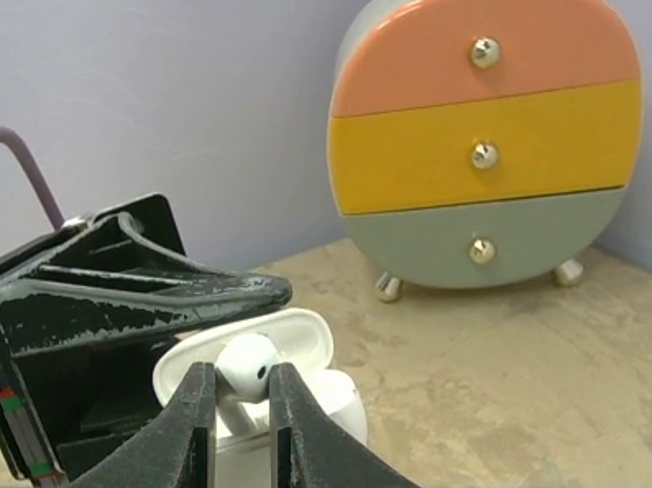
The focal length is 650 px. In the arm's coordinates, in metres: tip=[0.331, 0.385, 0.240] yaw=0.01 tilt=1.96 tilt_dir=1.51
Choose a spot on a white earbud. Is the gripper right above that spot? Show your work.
White earbud: pixel (247, 372)
Spot straight below the gripper: (244, 376)
Error right in the picture ≈ 0.002 m
Error up in the picture ≈ -0.006 m
Picture right, in the arm's axes = (cos(yaw), sin(yaw)) = (cos(0.01), sin(0.01)) = (1.000, 0.010)
Picture up, in the arm's axes = (-sin(yaw), cos(yaw)) = (-0.010, 1.000)
Move = error right × picture right + error up × picture up = 0.002 × (1.000, 0.010) + (-0.006) × (-0.010, 1.000) = (0.002, -0.006) m
Goal = tip + move = (0.331, 0.385) + (0.002, -0.006) = (0.333, 0.379) m
Length of the move = √(0.002² + (-0.006)²) = 0.006 m
Lined up (within 0.02 m)? 0.006 < 0.02, so yes
